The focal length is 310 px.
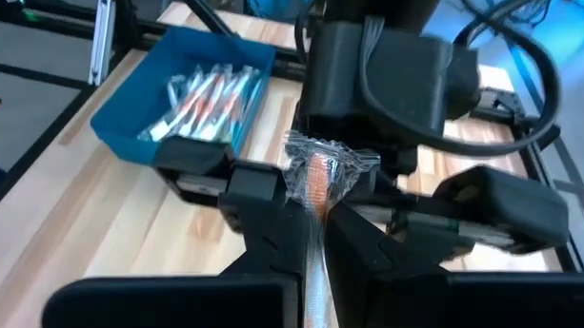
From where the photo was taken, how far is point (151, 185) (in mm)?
413

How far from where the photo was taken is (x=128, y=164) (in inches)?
16.87

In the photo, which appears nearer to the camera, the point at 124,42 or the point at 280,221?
the point at 280,221

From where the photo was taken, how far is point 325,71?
0.108m

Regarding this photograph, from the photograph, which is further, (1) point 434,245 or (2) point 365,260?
(1) point 434,245

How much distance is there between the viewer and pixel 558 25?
2.790 metres

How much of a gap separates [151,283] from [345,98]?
85 mm

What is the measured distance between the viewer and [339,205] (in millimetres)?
96

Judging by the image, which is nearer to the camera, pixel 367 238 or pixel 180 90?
pixel 367 238

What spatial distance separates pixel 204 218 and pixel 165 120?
14.5 centimetres

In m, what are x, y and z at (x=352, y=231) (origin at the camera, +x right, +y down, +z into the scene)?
(0.015, 0.017, 0.078)

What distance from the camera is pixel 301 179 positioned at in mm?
103

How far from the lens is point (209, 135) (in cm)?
40.9

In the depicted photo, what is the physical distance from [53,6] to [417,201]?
29.37 inches

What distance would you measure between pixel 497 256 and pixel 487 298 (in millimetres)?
463

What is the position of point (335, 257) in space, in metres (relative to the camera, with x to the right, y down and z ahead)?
(0.012, 0.025, 0.084)

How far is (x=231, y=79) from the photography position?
51.5cm
